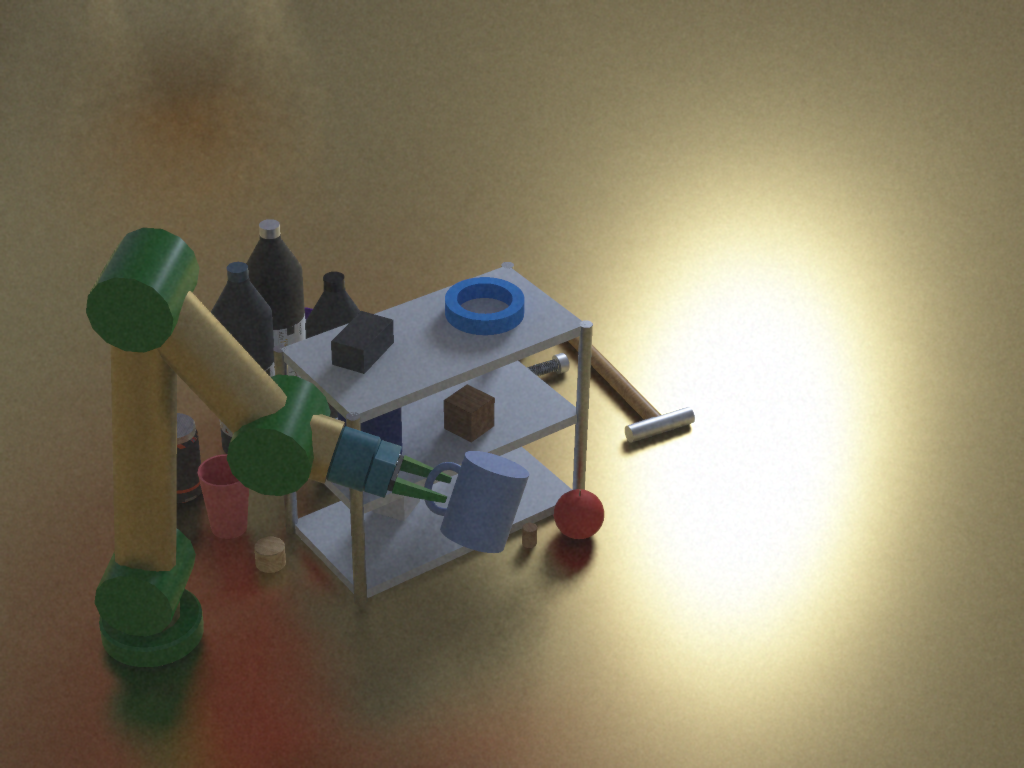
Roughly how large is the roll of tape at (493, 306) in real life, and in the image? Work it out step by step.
Physical size ≈ 10.5 cm
Endpoints: (445, 306), (523, 306)
Size in pixels = 523 - 445 = 78 px
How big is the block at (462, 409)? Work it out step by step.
Physical size ≈ 7.8 cm
Endpoints: (444, 400), (493, 425)
Size in pixels = √((493 - 444)² + (425 - 400)²) = 55 px
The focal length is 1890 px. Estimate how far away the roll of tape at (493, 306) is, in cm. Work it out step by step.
Distance = focal length · physical size / size in pixels = 1890 · 10.5 / 78 = 254.4 cm
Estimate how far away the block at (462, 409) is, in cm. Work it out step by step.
Distance = focal length · physical size / size in pixels = 1890 · 7.8 / 55 = 268.0 cm
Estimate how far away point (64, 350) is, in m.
3.035
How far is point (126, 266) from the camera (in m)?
2.128
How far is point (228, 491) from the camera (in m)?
2.601
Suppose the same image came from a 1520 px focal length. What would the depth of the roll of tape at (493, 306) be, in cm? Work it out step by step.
Distance = focal length · physical size / size in pixels = 1520 · 10.5 / 78 = 204.6 cm
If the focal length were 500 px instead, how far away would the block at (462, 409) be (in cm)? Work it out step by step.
Distance = focal length · physical size / size in pixels = 500 · 7.8 / 55 = 70.9 cm
